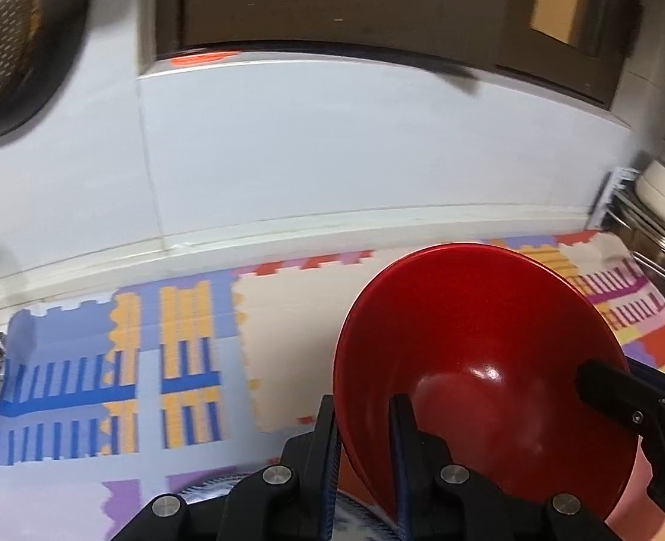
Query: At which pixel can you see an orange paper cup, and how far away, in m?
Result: not found
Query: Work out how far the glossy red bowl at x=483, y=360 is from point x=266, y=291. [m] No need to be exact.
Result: 0.28
